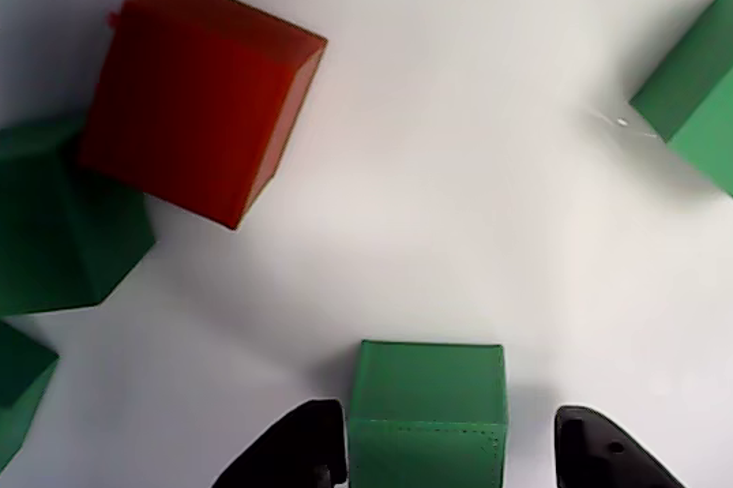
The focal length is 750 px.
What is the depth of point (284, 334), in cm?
10.7
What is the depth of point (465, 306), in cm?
10.5
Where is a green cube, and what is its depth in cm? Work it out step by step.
Pixel: (427, 443)
Edges: (347, 441), (505, 446)
Span in the image = √((505 - 347)² + (446 - 441)²) = 158 px
Real span ≈ 2.1 cm
Depth = focal length · real span / span in the image = 750 · 2.1 / 158 = 10.0 cm
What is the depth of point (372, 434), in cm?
9.6
